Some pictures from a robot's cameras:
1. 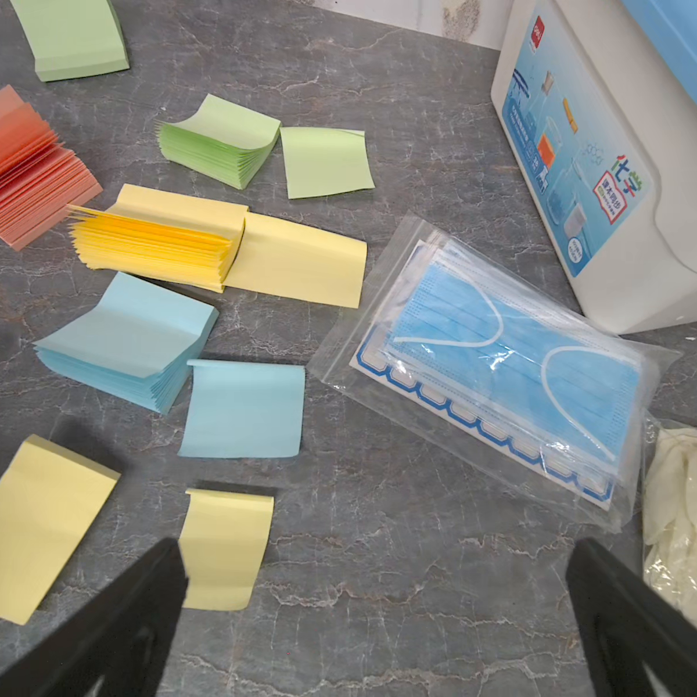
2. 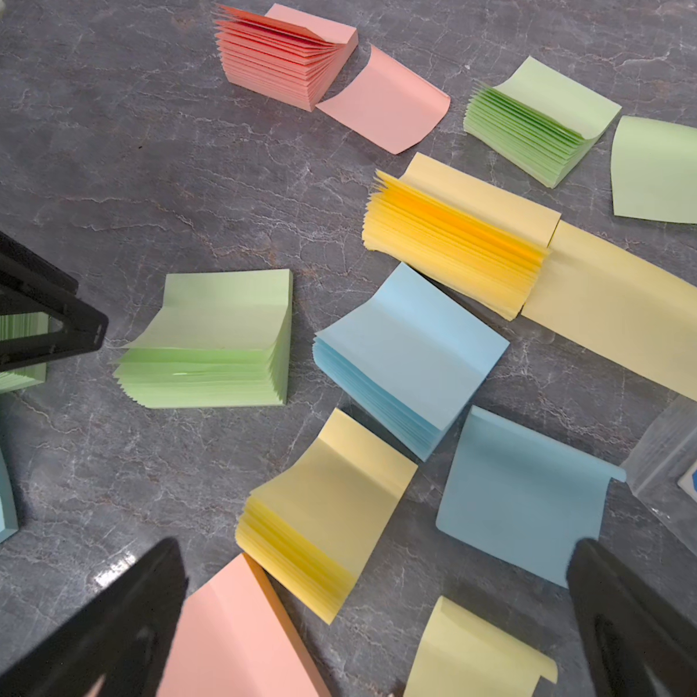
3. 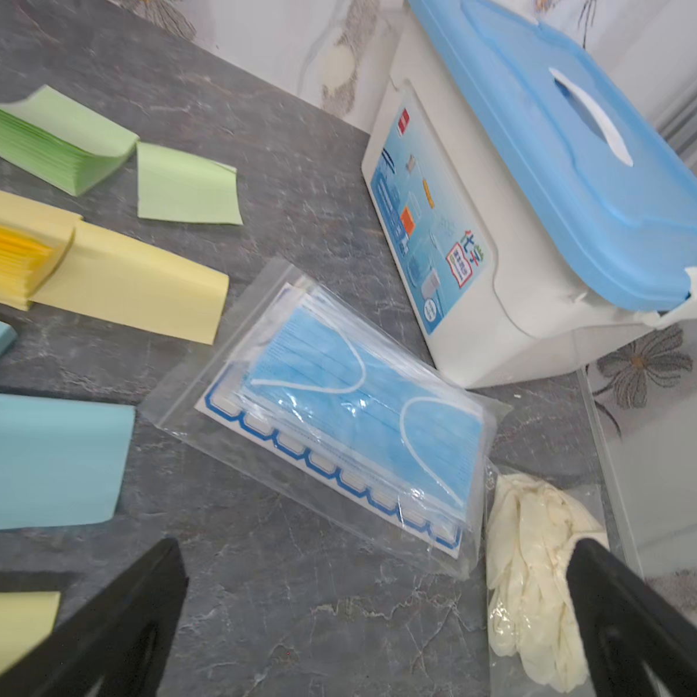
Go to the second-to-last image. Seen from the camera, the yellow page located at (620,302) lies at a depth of 9.2 in.
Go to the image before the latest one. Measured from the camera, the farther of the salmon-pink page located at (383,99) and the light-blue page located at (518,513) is the salmon-pink page.
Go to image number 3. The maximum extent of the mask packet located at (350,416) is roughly 9.2 in.
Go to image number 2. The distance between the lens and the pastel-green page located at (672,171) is 10.5 in.
